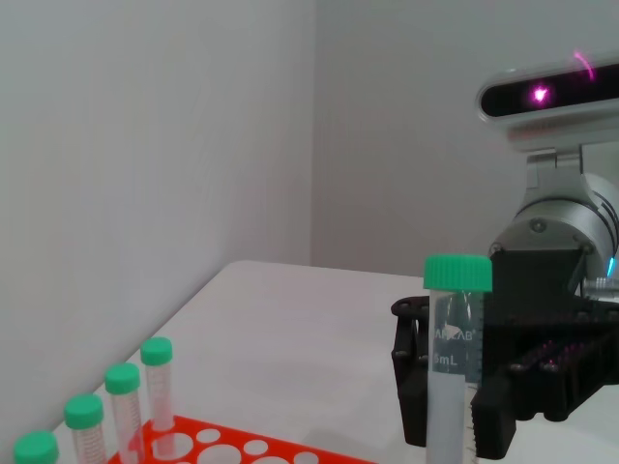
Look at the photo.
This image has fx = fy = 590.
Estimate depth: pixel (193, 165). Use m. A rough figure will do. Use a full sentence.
Seen from the camera, pixel (193, 165) lies at a depth of 0.65 m.
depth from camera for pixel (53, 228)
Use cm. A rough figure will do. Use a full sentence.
From the lens, pixel (53, 228) is about 45 cm away.
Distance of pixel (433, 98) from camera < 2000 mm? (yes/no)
Yes.
